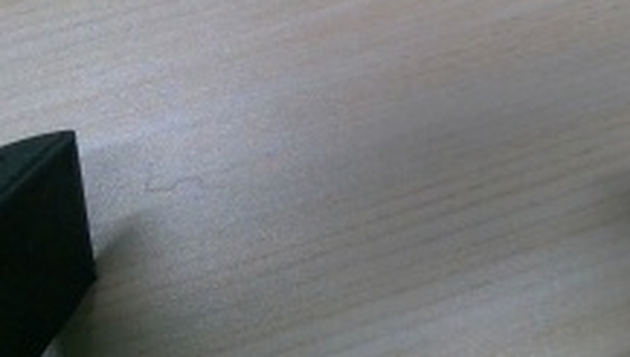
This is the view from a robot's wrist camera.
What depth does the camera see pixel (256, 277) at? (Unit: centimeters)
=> 10.7 cm
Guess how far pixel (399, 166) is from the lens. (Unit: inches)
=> 4.5 in
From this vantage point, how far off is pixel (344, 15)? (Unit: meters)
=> 0.125 m
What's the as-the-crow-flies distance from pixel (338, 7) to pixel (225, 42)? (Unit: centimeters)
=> 2.4 cm
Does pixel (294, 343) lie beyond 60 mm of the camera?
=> yes
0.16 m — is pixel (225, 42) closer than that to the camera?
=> yes
